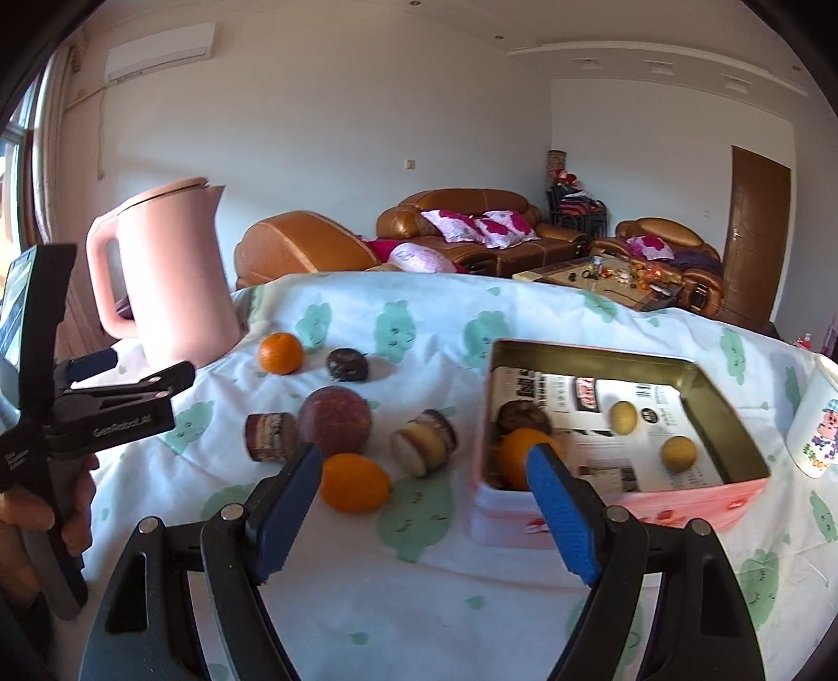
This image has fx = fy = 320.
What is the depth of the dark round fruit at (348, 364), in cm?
28.9
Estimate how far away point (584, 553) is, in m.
0.06
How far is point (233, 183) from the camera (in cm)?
168.2
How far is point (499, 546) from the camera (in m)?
0.15
